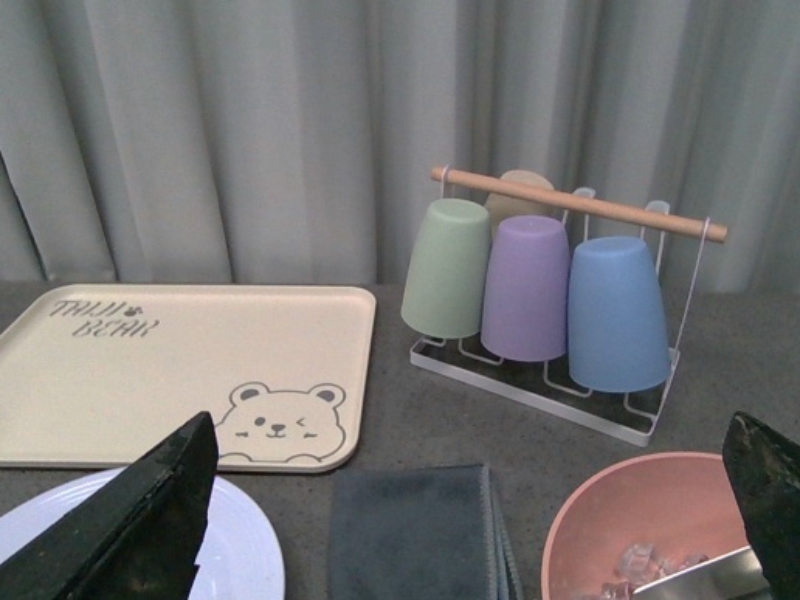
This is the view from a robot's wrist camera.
alignment offset from the tool axis to the pink bowl at pixel [670, 500] - Right 15.2 cm / down 22.9 cm.
range to the grey cloth at pixel [422, 568] from gripper tips - 34.4 cm.
the pink bowl at pixel [670, 500] ahead of fingertips along the approach axis - 18.5 cm.
